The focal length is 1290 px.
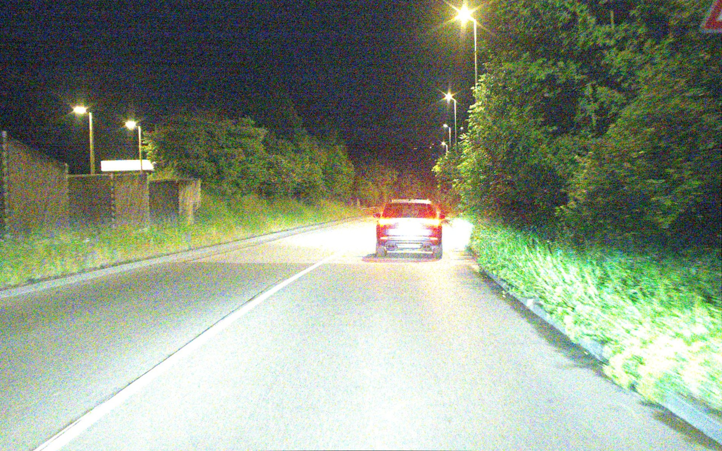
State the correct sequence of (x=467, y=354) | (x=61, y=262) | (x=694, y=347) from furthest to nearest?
(x=61, y=262) > (x=467, y=354) > (x=694, y=347)

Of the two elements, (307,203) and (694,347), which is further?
(307,203)

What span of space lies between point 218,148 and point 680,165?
1561 inches

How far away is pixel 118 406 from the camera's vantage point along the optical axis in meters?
9.55

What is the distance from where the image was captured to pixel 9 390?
10.4 metres

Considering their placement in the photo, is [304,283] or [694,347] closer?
[694,347]

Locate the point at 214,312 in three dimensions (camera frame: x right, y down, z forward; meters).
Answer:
(-1.96, 1.24, 17.55)

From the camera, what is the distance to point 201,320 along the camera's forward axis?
643 inches

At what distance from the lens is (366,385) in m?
10.7

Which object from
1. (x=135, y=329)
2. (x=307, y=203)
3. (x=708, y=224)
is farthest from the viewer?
(x=307, y=203)

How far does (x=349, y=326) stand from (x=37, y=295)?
6844mm

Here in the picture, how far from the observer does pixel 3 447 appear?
797cm

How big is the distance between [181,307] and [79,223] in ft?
33.2

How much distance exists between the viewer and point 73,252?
24857 millimetres

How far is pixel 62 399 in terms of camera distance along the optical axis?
9.97 metres

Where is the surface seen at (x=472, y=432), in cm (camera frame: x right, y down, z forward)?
(76, 140, 860)

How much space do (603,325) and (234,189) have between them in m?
41.8

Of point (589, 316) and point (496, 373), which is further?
point (589, 316)

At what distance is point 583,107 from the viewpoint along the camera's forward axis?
1958cm

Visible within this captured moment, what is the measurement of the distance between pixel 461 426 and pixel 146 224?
25.4m

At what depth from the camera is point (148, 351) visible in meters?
12.9

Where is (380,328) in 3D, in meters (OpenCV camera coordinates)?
(0.27, 1.28, 15.47)

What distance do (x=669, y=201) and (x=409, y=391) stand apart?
10.5 feet
